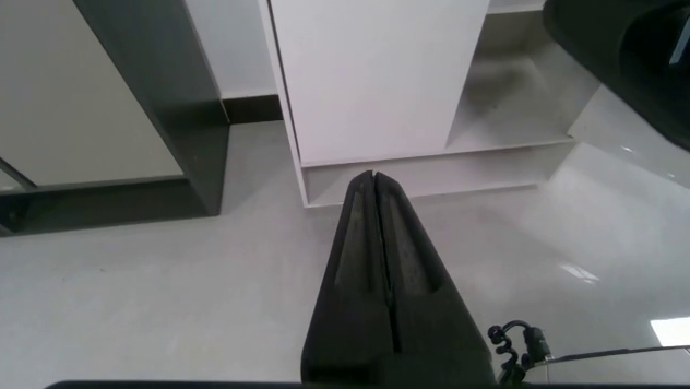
Question: In this photo, does the floor at (159,293) lie less than 27 cm from the point the shot was taken from? Format: JSON
Answer: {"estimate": false}

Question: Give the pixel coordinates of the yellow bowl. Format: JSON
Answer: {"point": null}

Question: Please give distance of the point at (68,196) from the point at (70,231). Give it in cm. Format: JSON
Answer: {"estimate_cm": 6.6}

